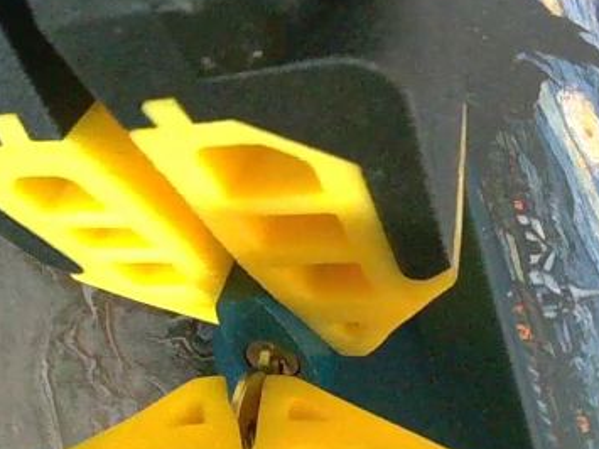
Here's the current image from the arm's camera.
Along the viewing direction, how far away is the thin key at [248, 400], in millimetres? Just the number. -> 87
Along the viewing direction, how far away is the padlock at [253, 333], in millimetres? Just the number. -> 89
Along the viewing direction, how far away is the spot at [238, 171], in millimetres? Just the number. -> 64
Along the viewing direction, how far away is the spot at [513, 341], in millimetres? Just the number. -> 110
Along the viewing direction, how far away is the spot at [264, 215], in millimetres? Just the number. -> 67
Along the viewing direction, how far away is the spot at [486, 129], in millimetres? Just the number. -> 130
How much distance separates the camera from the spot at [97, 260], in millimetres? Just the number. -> 85
